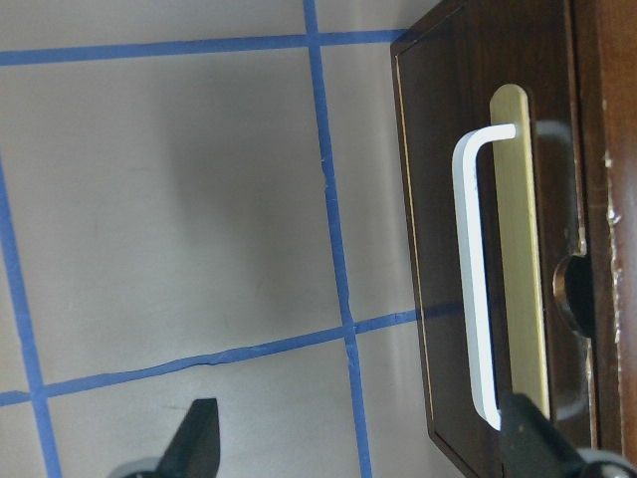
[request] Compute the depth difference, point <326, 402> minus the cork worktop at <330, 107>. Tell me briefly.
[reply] No cork worktop in view, so I can't say.
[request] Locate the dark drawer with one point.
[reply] <478, 279>
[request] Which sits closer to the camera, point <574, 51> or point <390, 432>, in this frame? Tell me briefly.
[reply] Point <574, 51>, I think.
